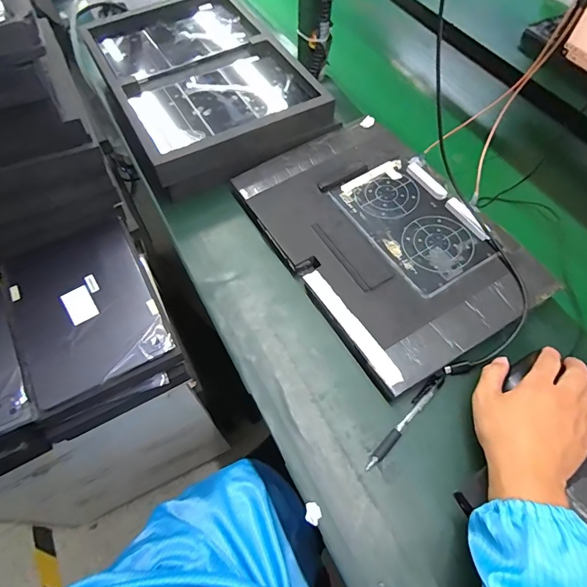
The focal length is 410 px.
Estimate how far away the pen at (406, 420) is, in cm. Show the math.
Opposite edges: (444, 371), (365, 471)
Actual size across the view ≈ 14.1 cm
Size in pixels = sqrt((444 - 365)^2 + (471 - 371)^2) = 127 px
Distance = focal length * actual size / size in pixels = 410 * 14.1 / 127 = 45.5 cm
